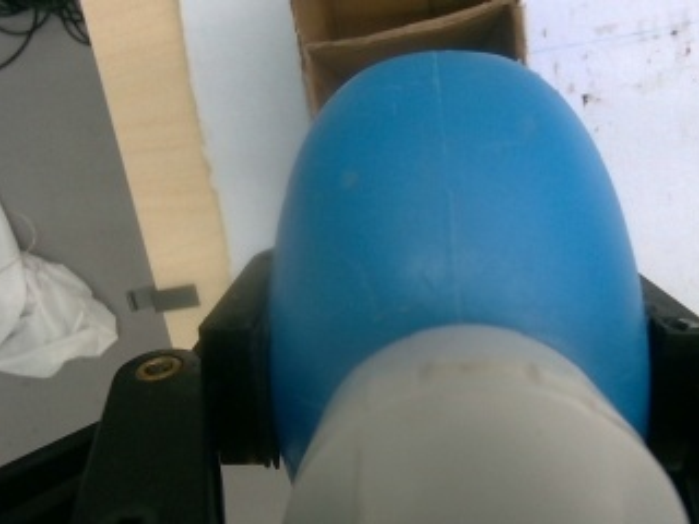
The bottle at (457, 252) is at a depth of 2.7 inches.
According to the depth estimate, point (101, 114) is 43.7 inches from the camera.
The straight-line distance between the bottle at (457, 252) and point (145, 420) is 1.9 inches.
